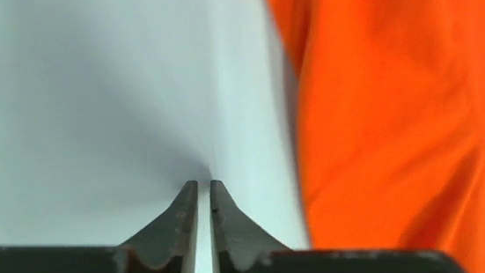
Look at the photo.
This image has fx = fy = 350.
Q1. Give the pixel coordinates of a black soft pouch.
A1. Black soft pouch not found

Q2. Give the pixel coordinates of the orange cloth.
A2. x=380, y=92

